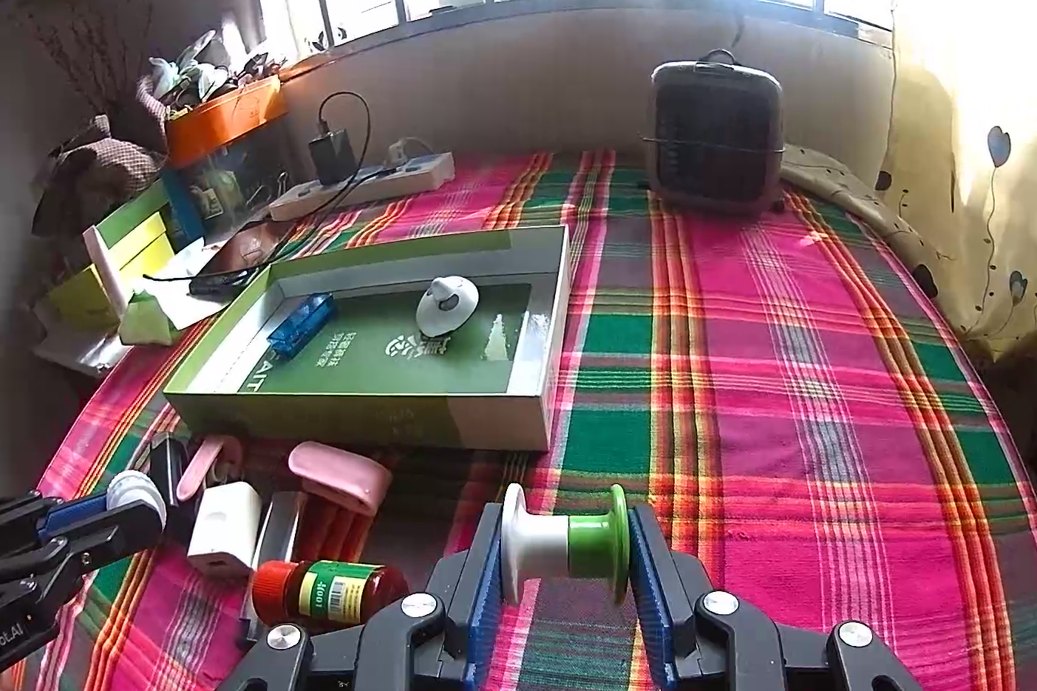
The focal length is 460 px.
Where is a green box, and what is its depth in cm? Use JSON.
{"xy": [428, 406], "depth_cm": 17.8}
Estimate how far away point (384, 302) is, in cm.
29.0
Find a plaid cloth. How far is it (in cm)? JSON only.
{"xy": [765, 379], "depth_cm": 21.4}
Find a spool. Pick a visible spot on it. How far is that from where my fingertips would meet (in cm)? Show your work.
Where the fingertips would meet: pixel (567, 528), depth ≈ 12.9 cm
Spool: pixel (539, 546), depth ≈ 10.3 cm
Ahead = object depth - fingertip depth = 10.3 - 12.9 = -2.6 cm
Right of the fingertips ≈ -0.7 cm
Down from the fingertips ≈ -0.3 cm
Total distance = √(ahead² + right² + down²) = √((-2.6)² + (-0.7)² + (-0.3)²) = 2.7 cm
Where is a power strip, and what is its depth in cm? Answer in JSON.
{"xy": [424, 172], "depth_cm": 44.0}
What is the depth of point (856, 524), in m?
0.154
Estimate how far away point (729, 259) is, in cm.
29.8
